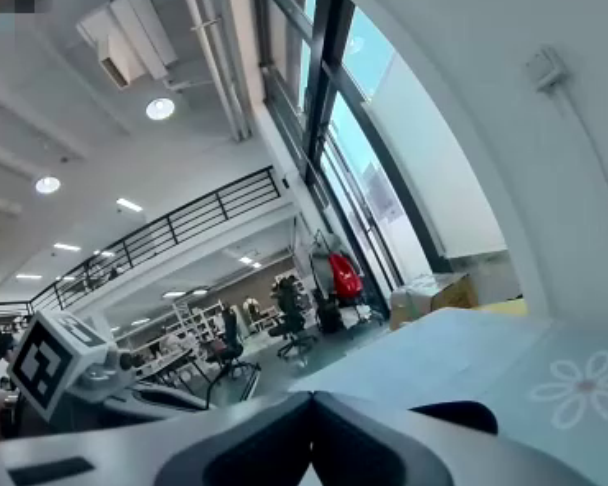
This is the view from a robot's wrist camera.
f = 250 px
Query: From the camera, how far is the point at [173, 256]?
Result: Approximately 4.74 m
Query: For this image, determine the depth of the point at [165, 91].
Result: Approximately 4.05 m
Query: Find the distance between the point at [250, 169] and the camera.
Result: Approximately 5.25 m
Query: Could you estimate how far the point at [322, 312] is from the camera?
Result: Approximately 3.48 m
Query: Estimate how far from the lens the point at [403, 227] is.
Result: Approximately 1.99 m
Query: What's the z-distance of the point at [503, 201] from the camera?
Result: Approximately 0.65 m
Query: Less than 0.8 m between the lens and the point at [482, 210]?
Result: No
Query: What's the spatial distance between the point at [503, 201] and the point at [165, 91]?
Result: Approximately 5.40 m
